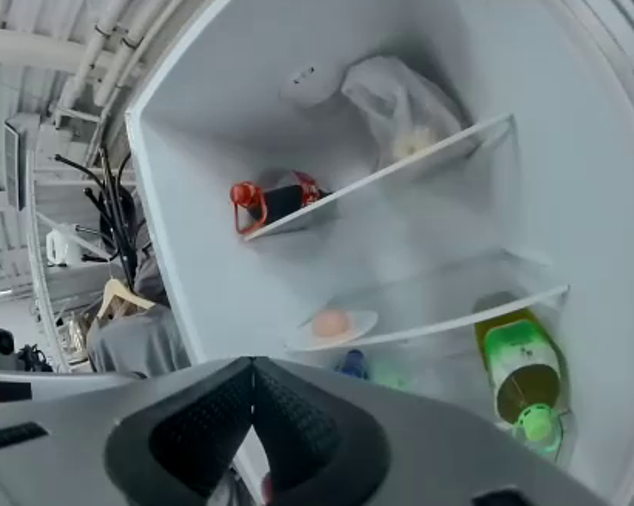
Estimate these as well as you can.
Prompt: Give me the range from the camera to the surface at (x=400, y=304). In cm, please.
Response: In camera coordinates, the surface at (x=400, y=304) has a depth of 56.9 cm.

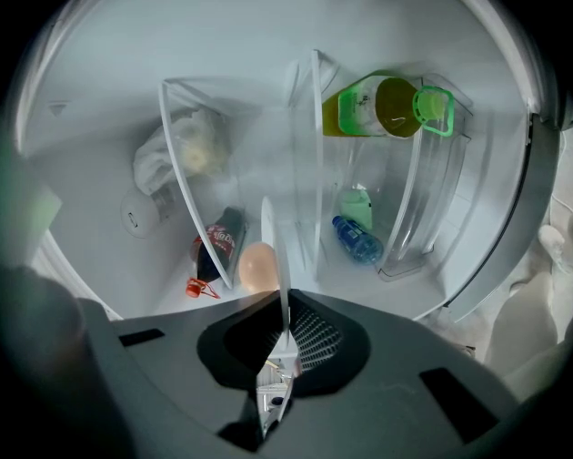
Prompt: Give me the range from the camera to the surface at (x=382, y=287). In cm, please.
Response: In camera coordinates, the surface at (x=382, y=287) has a depth of 27.0 cm.

